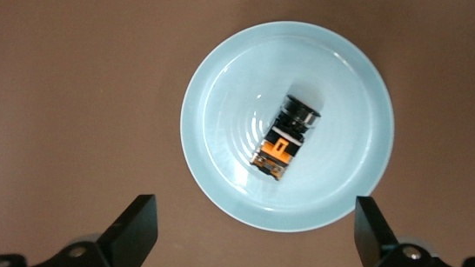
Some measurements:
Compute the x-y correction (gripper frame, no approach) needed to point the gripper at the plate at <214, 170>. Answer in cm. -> left: 4.7 centimeters and down: 2.6 centimeters
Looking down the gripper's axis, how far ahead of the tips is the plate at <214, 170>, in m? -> 0.140 meters
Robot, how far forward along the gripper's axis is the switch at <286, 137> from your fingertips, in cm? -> 10.9 centimeters
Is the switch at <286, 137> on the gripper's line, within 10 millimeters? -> no
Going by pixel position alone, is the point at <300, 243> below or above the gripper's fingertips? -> below
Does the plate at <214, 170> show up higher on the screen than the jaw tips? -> yes
